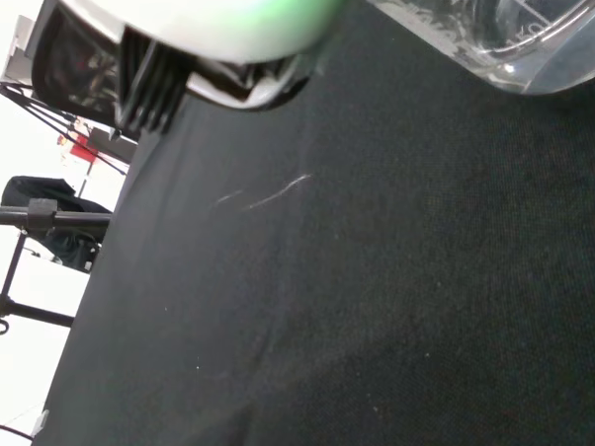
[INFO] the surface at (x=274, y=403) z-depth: 8 in
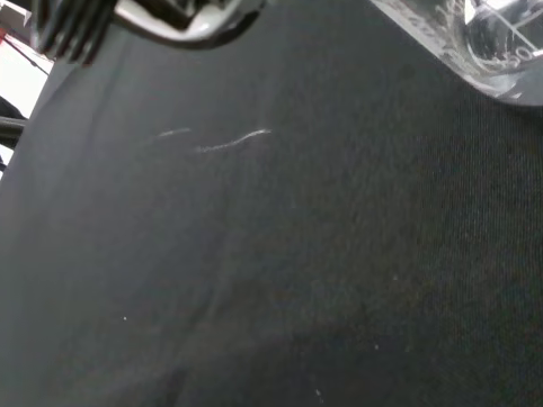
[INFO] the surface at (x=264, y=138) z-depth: 11 in
